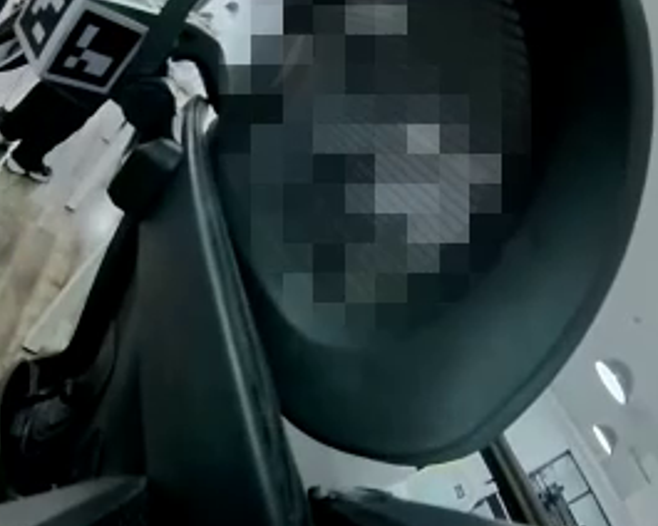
the surface at <58, 313> observed depth: 91 cm
the surface at <537, 465> → the surface at <58, 313> length: 721 cm
the surface at <63, 189> range from camera: 161 cm
Euclidean the surface at <63, 189>–the surface at <8, 311>: 93 cm
depth reading for the surface at <537, 465>: 568 cm
